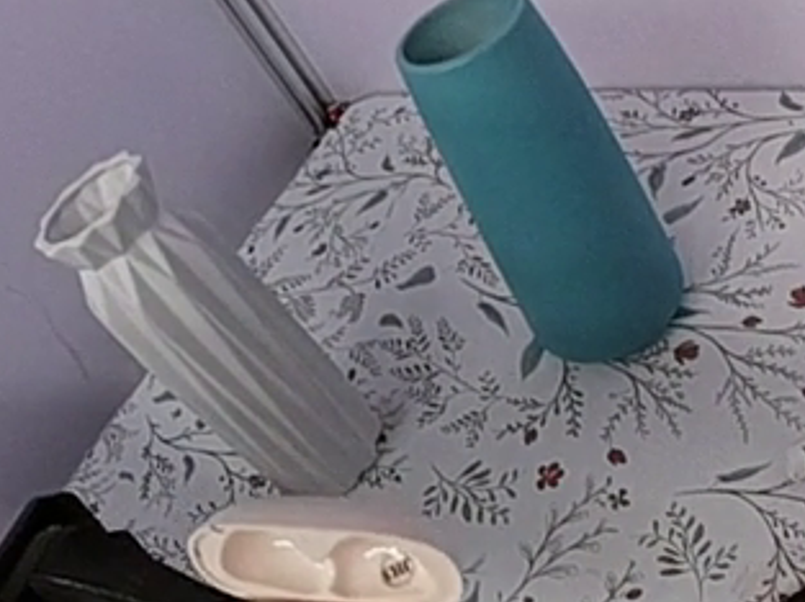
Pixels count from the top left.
the teal vase est. width: 8.1 cm
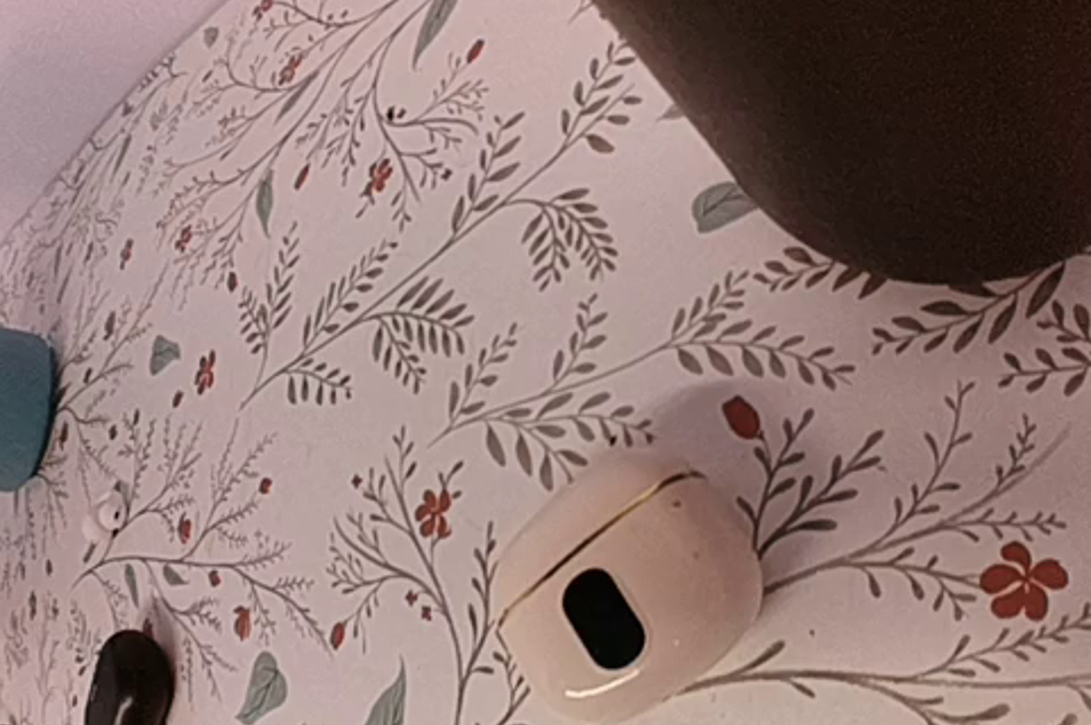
the cream-white charging case est. width: 5.2 cm
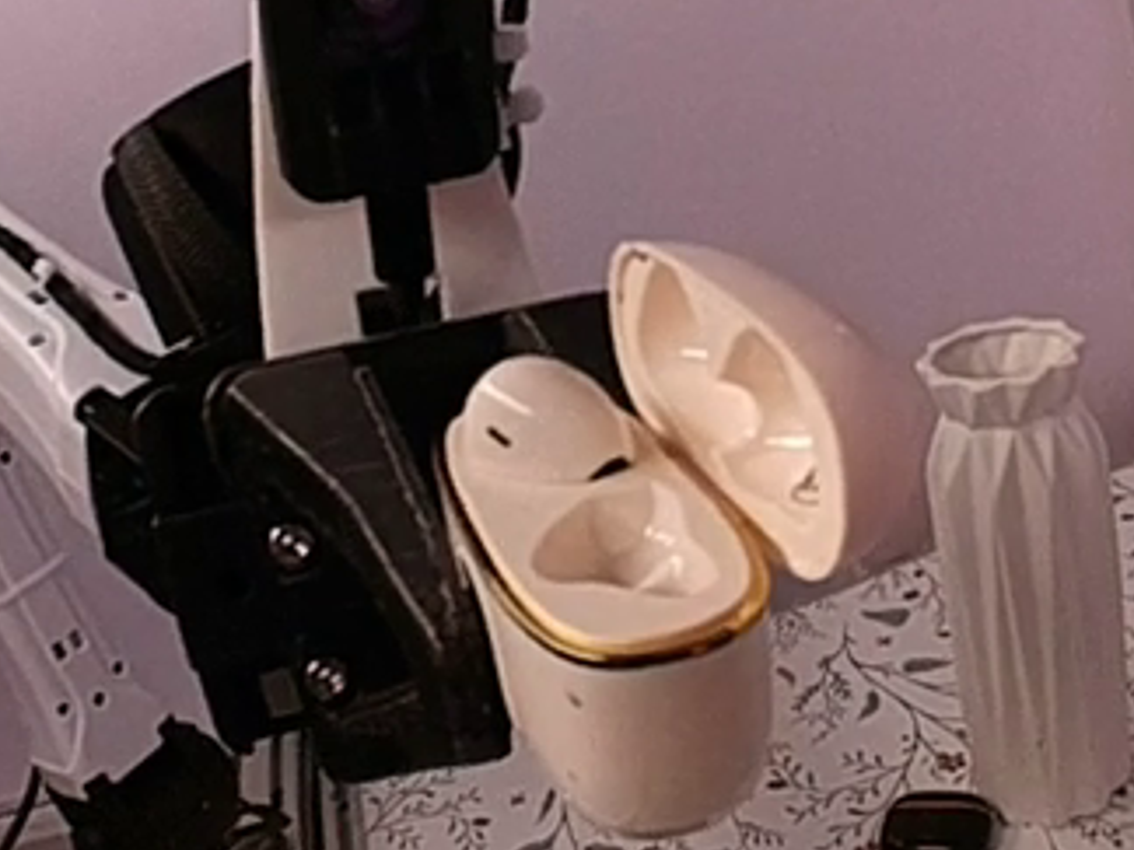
the cream-white earbud seen at (540, 421) est. width: 1.7 cm
